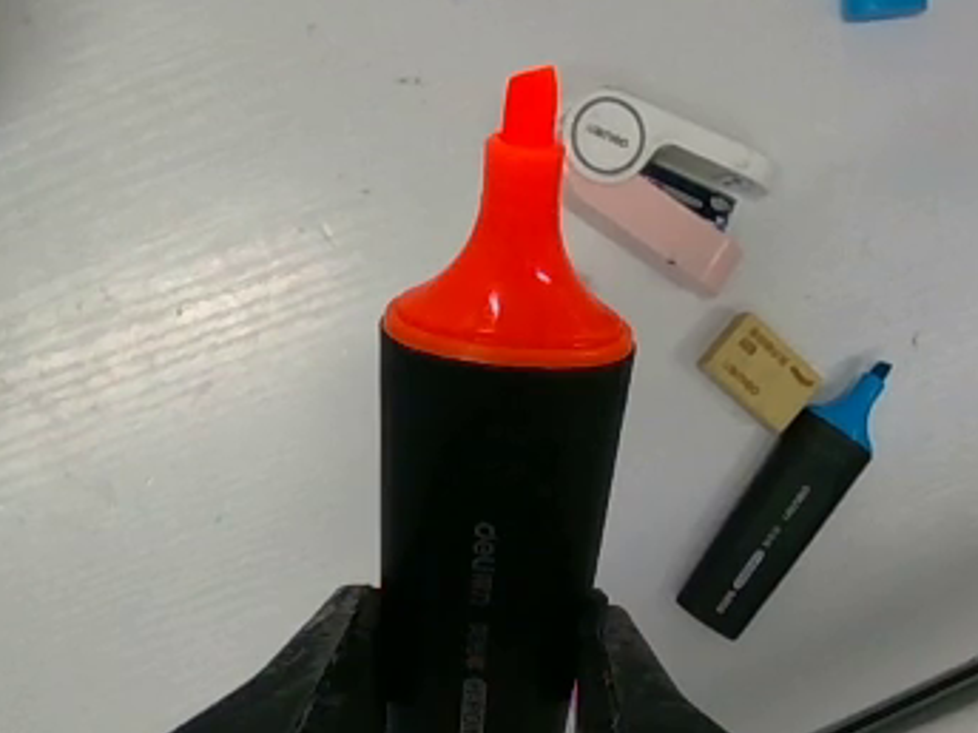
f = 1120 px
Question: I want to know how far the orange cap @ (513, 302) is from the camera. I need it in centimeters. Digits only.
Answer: 11.7

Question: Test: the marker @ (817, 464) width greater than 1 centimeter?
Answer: Yes.

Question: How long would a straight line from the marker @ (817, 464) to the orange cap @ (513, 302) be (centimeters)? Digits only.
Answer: 24.4

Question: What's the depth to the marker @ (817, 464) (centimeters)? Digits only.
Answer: 34.4

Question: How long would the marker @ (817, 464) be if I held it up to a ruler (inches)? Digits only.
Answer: 3.9

